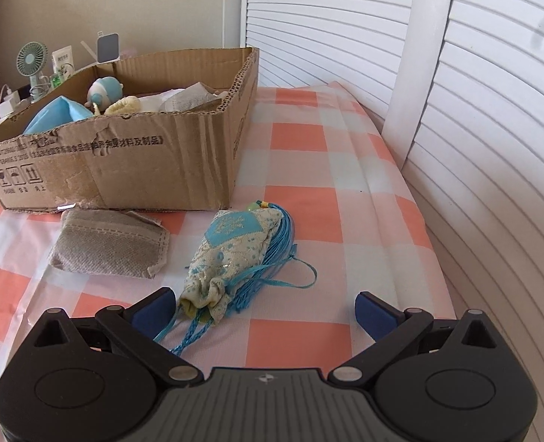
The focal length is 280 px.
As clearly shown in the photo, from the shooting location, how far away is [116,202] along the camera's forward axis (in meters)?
0.18

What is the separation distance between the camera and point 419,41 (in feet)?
0.70

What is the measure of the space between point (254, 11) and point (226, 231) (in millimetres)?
803

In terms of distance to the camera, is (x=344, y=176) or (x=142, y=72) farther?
(x=142, y=72)

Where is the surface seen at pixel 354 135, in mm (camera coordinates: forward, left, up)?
(287, -91, 94)

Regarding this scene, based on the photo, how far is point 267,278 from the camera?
15.1 centimetres

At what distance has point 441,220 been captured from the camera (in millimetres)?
263

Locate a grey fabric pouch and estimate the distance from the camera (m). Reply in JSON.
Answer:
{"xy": [108, 243], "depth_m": 0.140}

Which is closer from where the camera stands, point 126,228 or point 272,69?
point 126,228

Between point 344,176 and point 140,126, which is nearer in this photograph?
point 140,126

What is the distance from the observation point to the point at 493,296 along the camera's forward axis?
20.5 cm

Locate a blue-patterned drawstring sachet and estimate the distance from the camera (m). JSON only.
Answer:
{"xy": [231, 252], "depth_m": 0.139}

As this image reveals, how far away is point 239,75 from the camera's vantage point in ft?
0.62

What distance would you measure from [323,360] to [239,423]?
0.09 meters

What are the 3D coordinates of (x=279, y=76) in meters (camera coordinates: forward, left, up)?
(0.638, -0.019, 0.365)

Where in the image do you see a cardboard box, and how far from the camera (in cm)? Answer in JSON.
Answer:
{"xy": [126, 167], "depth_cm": 15.8}

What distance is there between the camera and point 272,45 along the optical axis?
61.9 cm

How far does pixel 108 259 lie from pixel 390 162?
252mm

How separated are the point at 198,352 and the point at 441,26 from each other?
1.078 ft

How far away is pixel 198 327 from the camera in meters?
0.13
